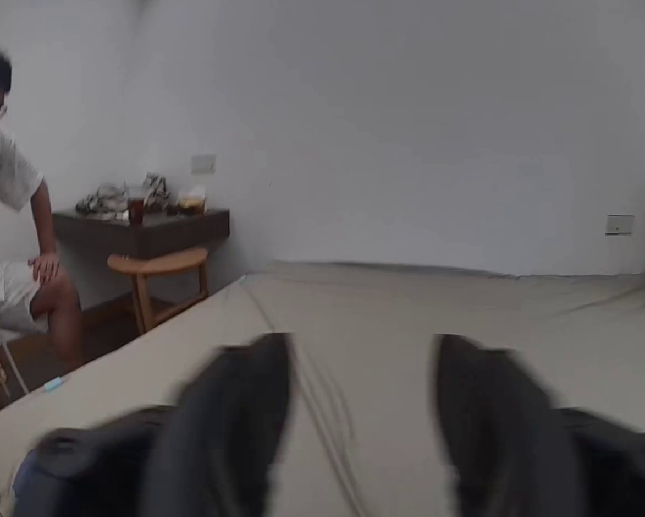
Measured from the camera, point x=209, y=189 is 1.68 m away.
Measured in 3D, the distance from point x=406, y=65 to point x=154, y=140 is 1.58 m.
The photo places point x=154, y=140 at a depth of 1.74 m.
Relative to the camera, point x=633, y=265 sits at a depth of 1.05 m.
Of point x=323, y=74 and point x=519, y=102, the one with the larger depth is point x=323, y=74.
